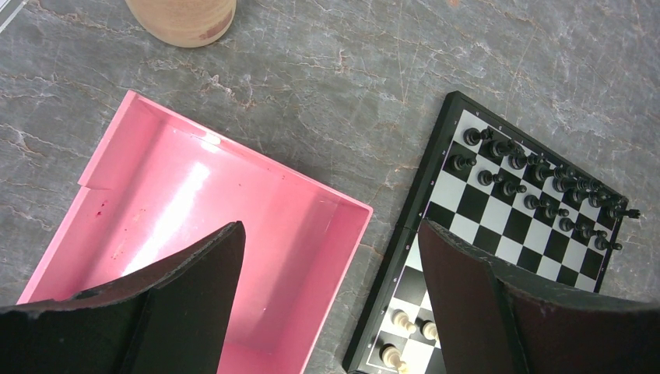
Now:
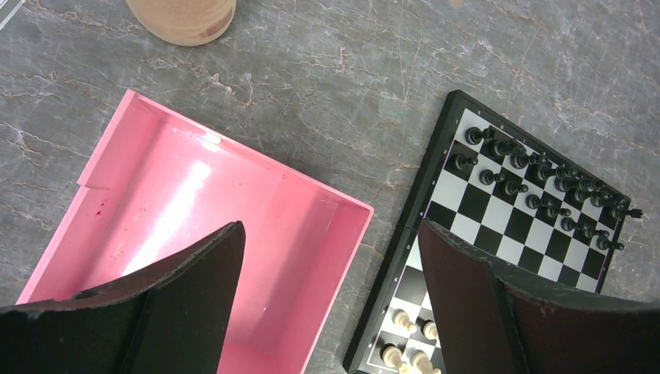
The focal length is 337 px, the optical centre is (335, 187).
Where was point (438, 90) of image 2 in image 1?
[437, 91]
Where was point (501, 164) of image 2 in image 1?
[499, 165]
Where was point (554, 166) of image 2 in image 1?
[552, 166]
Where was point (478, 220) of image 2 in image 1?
[476, 220]
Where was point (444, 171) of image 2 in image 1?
[442, 171]
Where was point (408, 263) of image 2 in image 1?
[407, 264]
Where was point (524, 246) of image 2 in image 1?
[522, 246]
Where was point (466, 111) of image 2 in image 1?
[465, 112]
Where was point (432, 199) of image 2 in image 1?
[431, 200]
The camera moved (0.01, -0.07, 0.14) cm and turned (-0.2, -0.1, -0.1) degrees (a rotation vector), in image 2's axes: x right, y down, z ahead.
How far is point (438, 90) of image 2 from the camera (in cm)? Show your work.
Match in image 1: (437, 91)
Lens distortion: small
With the camera's turn undone = (437, 91) rotated by (0.2, 0.1, 0.1) degrees = (438, 90)
Disparity in x = 438 − 438 = 0 px, too small to triangulate
Depth by eye ≈ 33.2 cm
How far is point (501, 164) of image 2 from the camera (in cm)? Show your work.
Match in image 1: (499, 165)
Lens distortion: small
With the camera's turn undone = (499, 165) rotated by (0.2, 0.1, 0.1) degrees = (500, 164)
Disparity in x = 500 − 501 = -1 px, too small to triangulate
Depth by eye ≈ 33.9 cm
